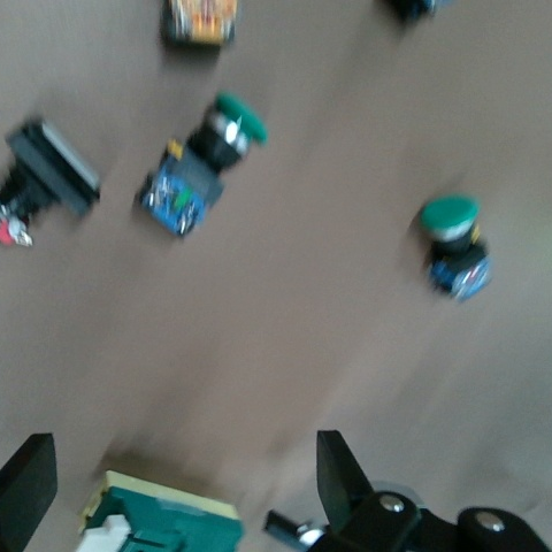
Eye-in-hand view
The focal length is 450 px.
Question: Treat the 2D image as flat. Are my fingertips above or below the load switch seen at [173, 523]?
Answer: In the 2D image, the fingertips are above the load switch seen at [173, 523].

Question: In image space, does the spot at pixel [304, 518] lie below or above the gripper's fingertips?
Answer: In the camera image, the spot at pixel [304, 518] is below the gripper's fingertips.

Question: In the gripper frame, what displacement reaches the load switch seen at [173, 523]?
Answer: The TCP reaches the load switch seen at [173, 523] after a tool-frame translation of 2 cm to the left, 13 cm down and 13 cm forward.

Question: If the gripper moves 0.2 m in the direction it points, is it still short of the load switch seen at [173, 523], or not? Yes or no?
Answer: No.

